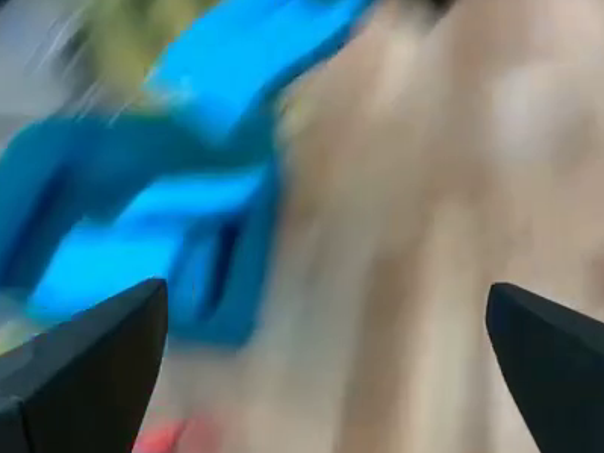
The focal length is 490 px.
From the viewpoint of this photo, the surface at (595, 46) is 41 cm away.
The direct distance between the surface at (595, 46) and the surface at (182, 403) works out to 43 cm.
The range from the camera to the surface at (182, 403) is 33 cm.
A string stretched from the surface at (167, 118) to the surface at (68, 403) would measure 39 cm.
Looking through the camera, the surface at (167, 118) is about 43 cm away.
